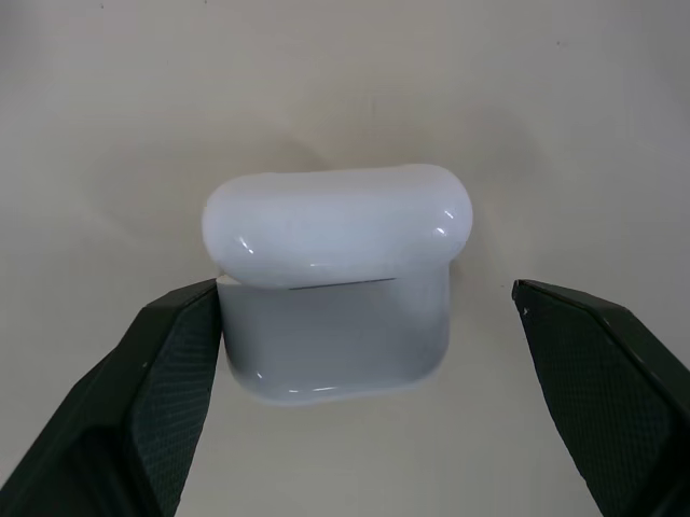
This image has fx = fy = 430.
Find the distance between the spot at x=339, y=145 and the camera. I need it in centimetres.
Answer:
10.3
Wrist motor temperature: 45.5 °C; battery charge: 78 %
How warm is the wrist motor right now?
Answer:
The wrist motor is at 45.5 °C.
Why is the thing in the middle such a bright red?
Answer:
It's white, not red.
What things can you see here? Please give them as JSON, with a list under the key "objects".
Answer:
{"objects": ["rounded glossy case", "gripper fingers", "pale smooth surface"]}
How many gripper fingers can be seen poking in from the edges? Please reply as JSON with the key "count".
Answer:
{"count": 2}
